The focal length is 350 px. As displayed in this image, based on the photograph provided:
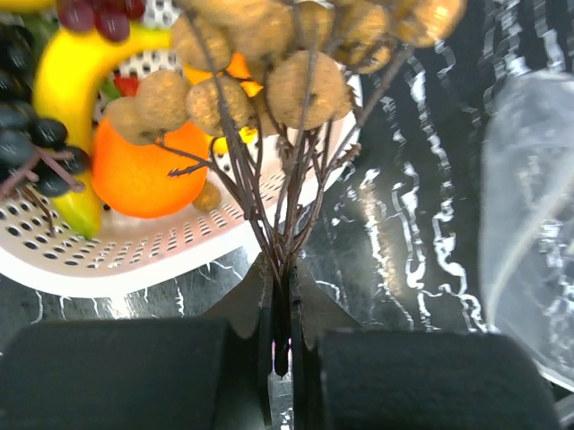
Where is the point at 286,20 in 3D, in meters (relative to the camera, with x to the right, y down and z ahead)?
(-0.001, -0.066, 0.115)

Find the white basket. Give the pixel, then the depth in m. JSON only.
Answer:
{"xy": [134, 270], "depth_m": 0.195}

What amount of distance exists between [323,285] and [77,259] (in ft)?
0.569

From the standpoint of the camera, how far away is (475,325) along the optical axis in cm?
36.2

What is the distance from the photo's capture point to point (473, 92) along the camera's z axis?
352mm

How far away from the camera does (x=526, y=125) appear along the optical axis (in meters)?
0.371

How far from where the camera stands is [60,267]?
193mm

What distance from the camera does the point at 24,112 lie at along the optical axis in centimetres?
19.1

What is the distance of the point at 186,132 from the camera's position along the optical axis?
8.95 inches

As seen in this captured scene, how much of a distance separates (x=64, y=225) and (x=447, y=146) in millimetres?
340

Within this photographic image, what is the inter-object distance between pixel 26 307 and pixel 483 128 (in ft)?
1.439

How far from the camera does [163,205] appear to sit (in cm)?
22.7

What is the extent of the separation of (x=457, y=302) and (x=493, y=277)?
0.051 m

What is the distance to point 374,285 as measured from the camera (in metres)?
0.331

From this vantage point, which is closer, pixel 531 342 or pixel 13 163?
pixel 531 342

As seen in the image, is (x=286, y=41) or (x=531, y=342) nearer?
(x=531, y=342)

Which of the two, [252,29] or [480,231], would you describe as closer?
[252,29]

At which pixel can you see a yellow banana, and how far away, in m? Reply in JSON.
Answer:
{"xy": [63, 98], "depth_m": 0.219}

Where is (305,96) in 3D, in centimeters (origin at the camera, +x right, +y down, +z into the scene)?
(0.5, -3.7, 10.6)
